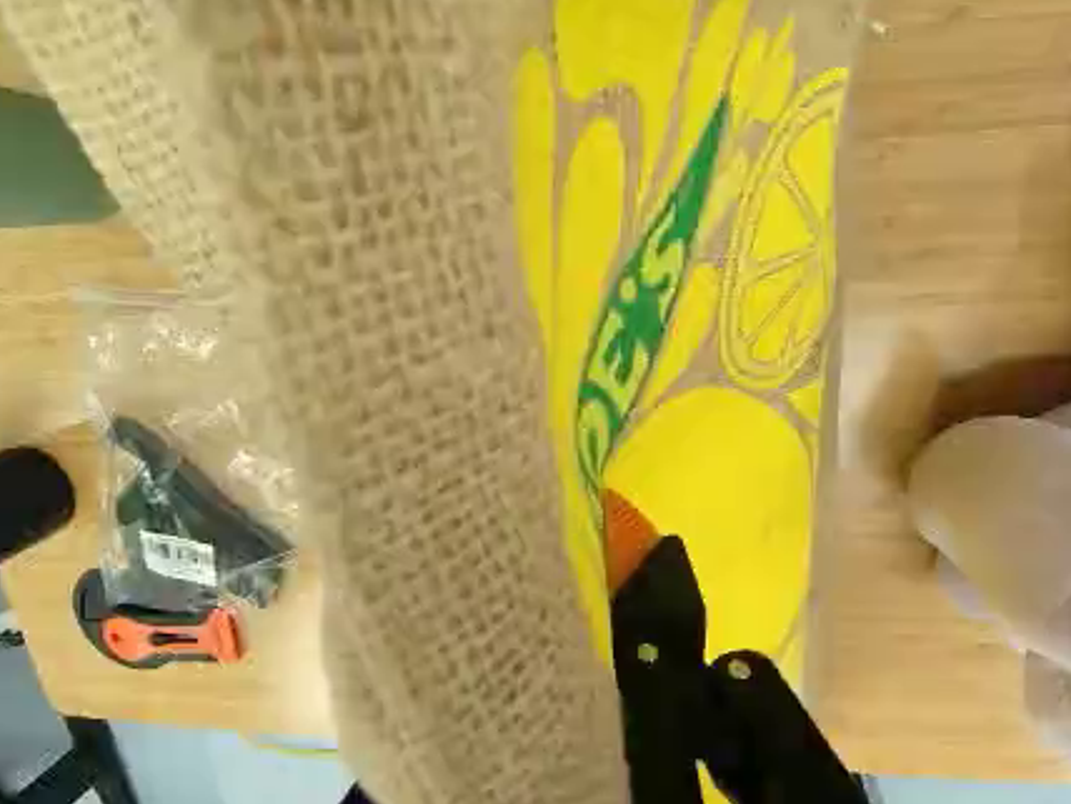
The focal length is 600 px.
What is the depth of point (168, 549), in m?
0.393
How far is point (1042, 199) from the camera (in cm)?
29.0
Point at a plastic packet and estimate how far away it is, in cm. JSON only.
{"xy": [196, 507], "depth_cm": 39.8}
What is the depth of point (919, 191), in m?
0.297
